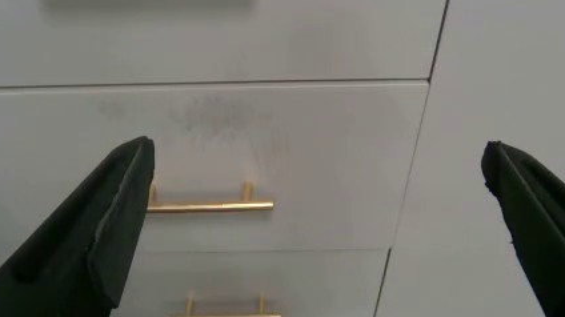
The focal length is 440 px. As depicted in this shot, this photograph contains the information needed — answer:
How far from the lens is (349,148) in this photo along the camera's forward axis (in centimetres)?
38.9

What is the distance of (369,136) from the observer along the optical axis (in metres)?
0.378

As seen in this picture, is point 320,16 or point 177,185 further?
point 177,185

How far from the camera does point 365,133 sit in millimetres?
375

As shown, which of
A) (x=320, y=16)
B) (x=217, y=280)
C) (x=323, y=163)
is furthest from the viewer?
(x=217, y=280)

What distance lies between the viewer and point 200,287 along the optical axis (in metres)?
0.582

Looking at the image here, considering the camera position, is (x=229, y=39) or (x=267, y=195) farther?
(x=267, y=195)

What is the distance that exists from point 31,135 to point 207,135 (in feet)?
0.489

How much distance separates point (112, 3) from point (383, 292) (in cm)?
49.5

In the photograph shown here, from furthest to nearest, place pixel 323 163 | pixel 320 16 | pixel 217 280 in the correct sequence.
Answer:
1. pixel 217 280
2. pixel 323 163
3. pixel 320 16

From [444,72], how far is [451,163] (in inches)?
4.24

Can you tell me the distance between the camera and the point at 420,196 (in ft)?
1.448

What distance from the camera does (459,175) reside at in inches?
16.46

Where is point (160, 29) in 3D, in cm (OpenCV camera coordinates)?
(-8.4, -8.9, 30.3)

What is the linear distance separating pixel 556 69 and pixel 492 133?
0.072 meters

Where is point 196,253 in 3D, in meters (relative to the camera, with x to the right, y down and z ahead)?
(-0.101, 0.113, 0.517)

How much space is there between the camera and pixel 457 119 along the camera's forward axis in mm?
367

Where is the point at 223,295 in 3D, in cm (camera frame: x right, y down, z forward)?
(-8.1, 18.7, 59.6)

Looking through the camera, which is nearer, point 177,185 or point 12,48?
point 12,48

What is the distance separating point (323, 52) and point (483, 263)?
1.259ft

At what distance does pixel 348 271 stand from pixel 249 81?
0.316m

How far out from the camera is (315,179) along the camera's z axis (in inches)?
16.49

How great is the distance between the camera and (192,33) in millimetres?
305
